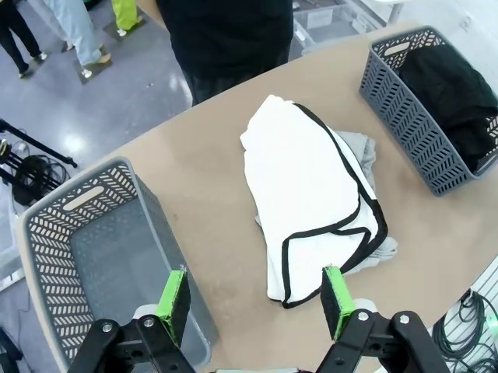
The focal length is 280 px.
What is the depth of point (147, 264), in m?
0.439
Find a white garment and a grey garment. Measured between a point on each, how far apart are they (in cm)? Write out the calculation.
White garment: at (312, 192), depth ≈ 41.6 cm
Grey garment: at (362, 145), depth ≈ 44.3 cm
Gap in the image plane ≈ 12.3 cm
Depth gap = 44.3 − 41.6 = 2.7 cm
Total distance = √(gap in the image plane² + depth gap²) = √(12.3² + 2.7²) = 12.6 cm
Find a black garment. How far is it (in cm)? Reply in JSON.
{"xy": [222, 38], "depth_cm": 57.7}
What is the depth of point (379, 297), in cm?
40.3
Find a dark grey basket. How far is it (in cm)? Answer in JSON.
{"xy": [443, 170], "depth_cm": 39.3}
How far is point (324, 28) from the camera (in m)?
1.760
